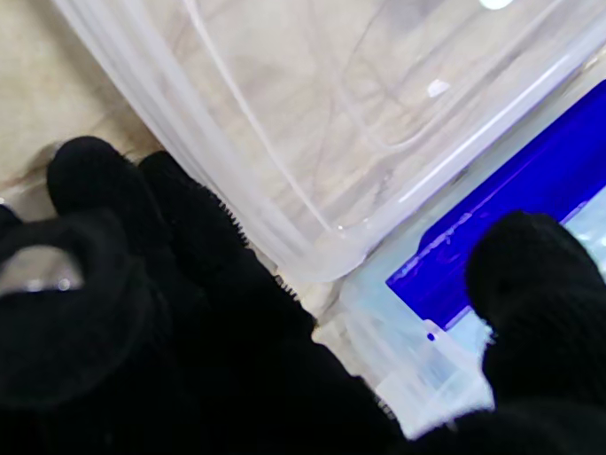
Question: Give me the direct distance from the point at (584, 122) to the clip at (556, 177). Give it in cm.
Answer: about 3.0 centimetres

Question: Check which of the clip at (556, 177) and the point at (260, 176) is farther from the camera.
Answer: the clip at (556, 177)

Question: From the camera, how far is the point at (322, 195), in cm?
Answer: about 17.5 centimetres

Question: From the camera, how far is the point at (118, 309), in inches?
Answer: about 2.7 inches

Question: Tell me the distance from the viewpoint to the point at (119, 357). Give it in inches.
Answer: about 2.6 inches

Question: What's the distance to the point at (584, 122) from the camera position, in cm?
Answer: about 21.7 centimetres

